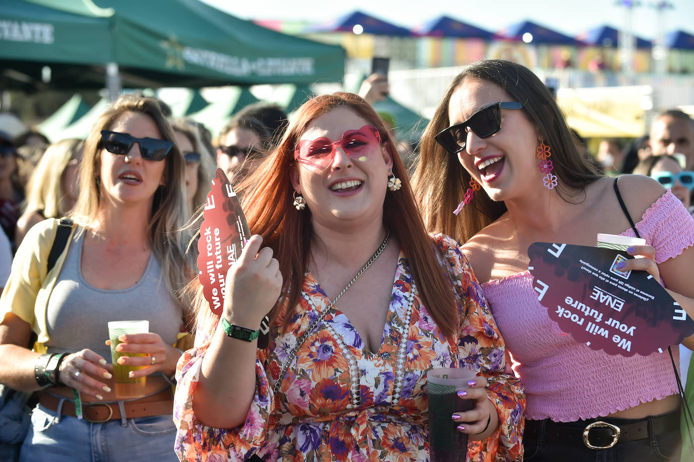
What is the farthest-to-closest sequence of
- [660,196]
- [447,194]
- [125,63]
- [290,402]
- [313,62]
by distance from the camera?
[313,62] > [125,63] > [447,194] > [660,196] > [290,402]

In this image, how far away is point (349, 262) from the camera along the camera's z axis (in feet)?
7.43

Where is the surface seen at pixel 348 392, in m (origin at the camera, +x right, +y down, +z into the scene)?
(0.01, 0.49, 1.98)

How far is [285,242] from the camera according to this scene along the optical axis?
2.24 m

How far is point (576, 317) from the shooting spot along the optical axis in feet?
6.76

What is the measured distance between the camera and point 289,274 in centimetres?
217

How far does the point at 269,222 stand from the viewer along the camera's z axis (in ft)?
7.56

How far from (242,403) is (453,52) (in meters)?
31.1

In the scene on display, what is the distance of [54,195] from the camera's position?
172 inches

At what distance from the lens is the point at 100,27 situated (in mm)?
6047

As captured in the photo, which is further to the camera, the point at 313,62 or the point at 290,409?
the point at 313,62

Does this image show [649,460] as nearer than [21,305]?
Yes

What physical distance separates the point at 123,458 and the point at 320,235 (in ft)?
4.24

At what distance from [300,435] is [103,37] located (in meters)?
5.19

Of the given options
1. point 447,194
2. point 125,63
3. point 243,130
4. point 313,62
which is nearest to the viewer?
point 447,194

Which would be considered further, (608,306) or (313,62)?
(313,62)

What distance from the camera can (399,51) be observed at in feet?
96.7

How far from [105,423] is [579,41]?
3484 centimetres

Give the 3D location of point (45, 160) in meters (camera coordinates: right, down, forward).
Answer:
(-2.17, -0.51, 4.67)

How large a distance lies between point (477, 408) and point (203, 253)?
0.95 m

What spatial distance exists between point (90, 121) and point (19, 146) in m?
2.39

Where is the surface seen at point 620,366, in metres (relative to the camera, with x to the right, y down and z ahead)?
(0.96, 0.48, 2.29)

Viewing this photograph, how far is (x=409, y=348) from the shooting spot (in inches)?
81.5
